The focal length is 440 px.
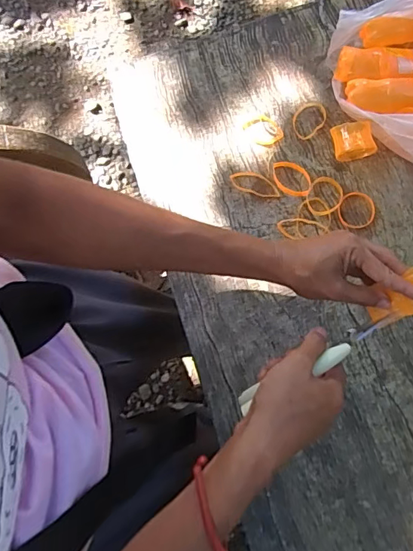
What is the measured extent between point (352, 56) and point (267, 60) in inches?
5.03

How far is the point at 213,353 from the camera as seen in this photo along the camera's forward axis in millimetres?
559

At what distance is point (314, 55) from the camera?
564 mm

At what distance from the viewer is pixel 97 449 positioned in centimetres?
39.1

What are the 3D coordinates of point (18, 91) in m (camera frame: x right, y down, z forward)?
(-0.611, -0.629, 1.503)

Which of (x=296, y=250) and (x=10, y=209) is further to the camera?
(x=296, y=250)

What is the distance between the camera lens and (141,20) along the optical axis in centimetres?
142.7

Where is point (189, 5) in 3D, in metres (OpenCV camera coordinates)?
(-0.074, -0.941, 1.380)

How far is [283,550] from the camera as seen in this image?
530 millimetres

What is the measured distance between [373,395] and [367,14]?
448 millimetres

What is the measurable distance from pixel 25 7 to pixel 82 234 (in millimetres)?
1548

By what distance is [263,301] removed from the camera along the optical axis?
1.812 feet

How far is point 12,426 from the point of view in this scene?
0.309 m

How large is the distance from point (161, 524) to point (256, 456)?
0.073 m

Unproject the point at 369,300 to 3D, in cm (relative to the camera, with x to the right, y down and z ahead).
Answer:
(15.9, 2.0, 42.0)

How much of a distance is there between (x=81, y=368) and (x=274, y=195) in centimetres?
28.3

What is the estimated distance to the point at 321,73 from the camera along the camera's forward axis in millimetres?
563

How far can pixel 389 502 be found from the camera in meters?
0.510

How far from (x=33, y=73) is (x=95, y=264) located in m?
1.374
